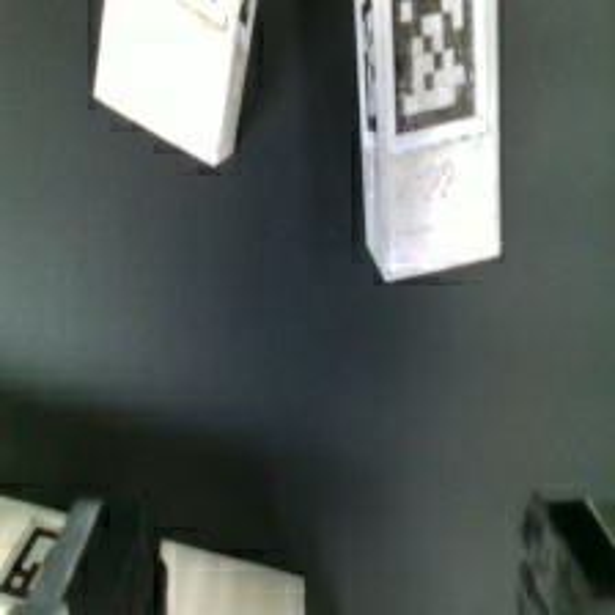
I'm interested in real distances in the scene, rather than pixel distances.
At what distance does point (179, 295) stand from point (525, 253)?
0.115m

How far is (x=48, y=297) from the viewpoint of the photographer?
0.461 ft

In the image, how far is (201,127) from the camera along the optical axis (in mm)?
106

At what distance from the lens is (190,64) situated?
0.104m

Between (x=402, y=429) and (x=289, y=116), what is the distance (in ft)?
0.234

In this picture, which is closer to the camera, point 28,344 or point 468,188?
point 468,188

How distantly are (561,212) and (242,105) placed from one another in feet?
0.346

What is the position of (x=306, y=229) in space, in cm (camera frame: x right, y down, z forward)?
(-0.2, -1.3, 14.1)

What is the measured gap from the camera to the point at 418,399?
0.495ft

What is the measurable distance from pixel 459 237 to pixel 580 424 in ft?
0.259

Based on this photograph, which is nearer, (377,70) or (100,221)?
(377,70)

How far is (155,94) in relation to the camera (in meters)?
0.105

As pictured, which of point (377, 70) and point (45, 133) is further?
point (45, 133)

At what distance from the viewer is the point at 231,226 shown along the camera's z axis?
0.140 metres

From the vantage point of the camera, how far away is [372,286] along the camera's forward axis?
145 mm

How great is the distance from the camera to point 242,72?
0.127 m

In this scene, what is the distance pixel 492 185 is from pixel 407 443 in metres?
0.063

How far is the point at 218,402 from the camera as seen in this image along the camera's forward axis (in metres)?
0.148

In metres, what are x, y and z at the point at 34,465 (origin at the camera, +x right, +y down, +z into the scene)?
(-0.095, 0.031, 0.148)

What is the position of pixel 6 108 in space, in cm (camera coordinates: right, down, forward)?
(-9.3, -3.3, 13.2)

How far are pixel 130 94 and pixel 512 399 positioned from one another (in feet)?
0.433
